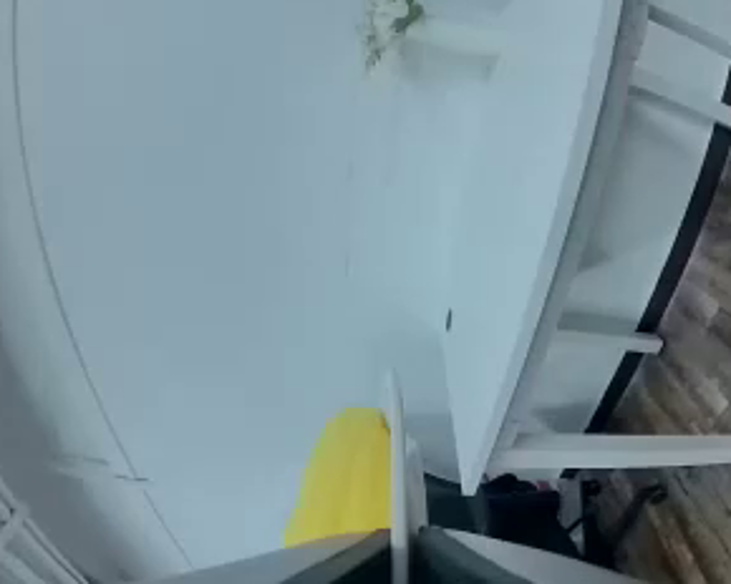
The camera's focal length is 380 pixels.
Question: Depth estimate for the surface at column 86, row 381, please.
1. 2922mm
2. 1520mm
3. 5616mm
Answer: 2. 1520mm

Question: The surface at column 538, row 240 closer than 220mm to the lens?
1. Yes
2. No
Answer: 2. No

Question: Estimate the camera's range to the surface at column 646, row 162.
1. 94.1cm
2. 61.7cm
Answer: 1. 94.1cm

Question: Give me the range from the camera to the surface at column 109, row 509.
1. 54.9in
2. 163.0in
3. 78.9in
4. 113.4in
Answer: 3. 78.9in

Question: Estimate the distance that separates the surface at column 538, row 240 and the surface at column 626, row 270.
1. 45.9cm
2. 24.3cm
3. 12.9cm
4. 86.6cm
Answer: 4. 86.6cm

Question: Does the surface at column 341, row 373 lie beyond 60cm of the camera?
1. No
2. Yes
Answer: 2. Yes

